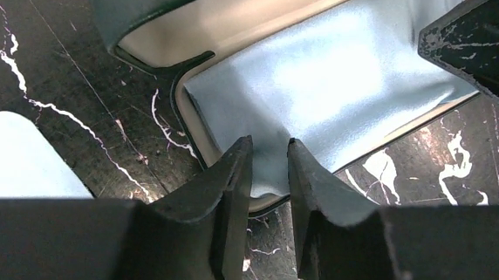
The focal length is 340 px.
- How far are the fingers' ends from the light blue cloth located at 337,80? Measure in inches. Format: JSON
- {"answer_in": 1.7}
